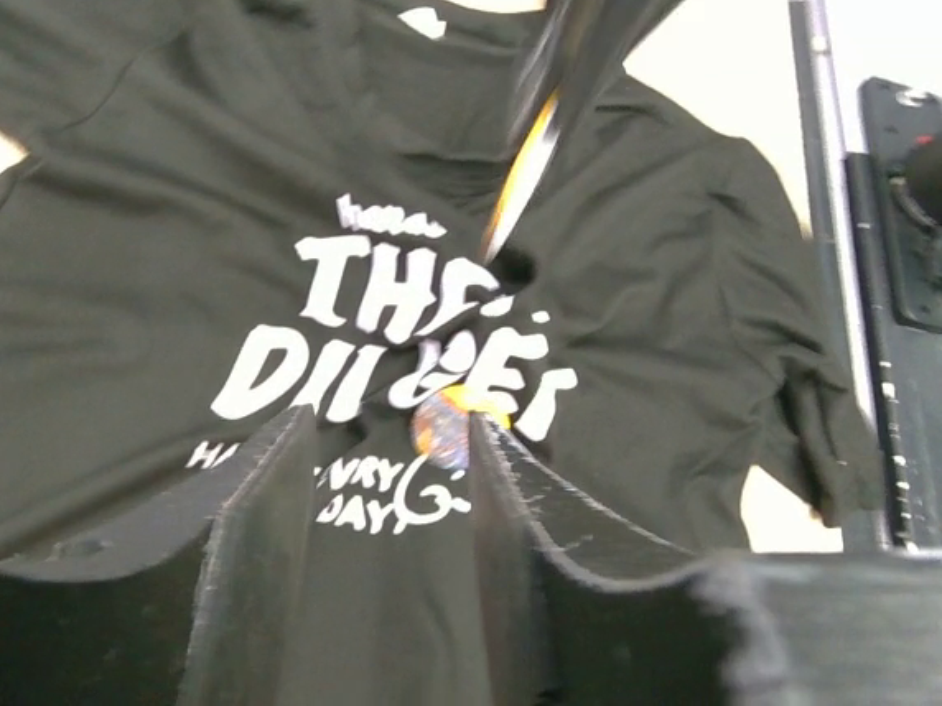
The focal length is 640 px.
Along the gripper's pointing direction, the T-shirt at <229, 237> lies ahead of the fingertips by 0.158 meters.
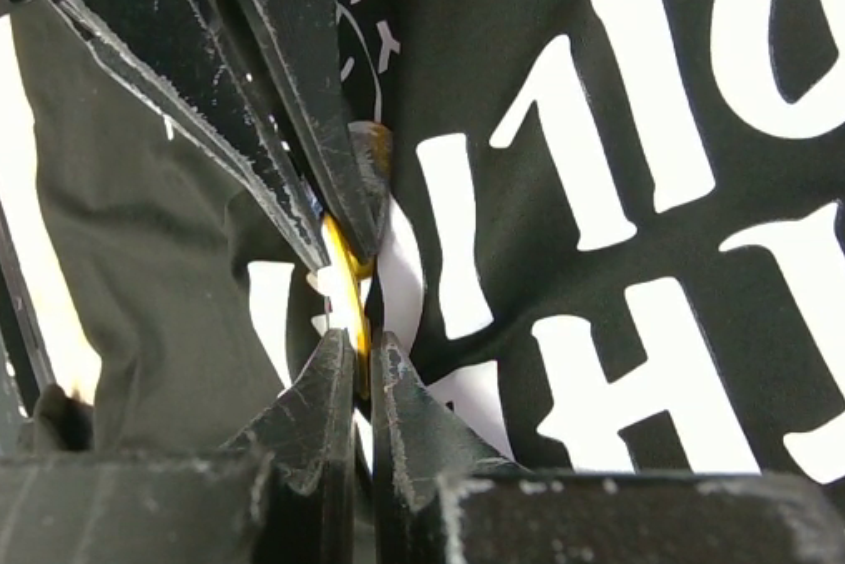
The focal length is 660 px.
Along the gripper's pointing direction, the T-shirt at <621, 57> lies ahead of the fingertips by 0.032 meters.
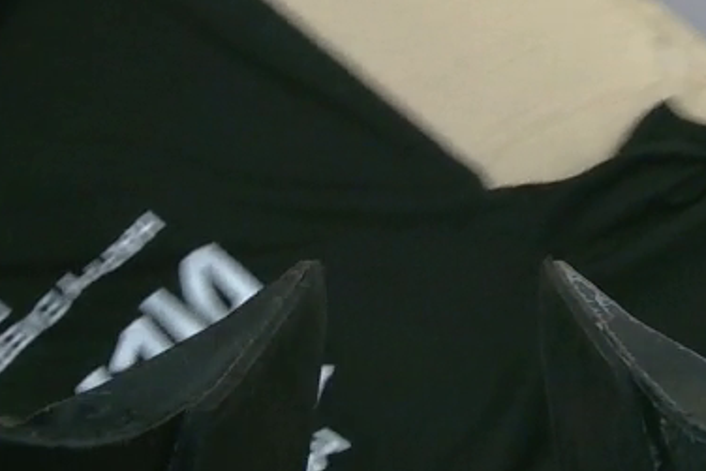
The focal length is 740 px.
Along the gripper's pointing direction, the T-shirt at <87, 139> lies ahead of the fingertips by 0.192 meters.
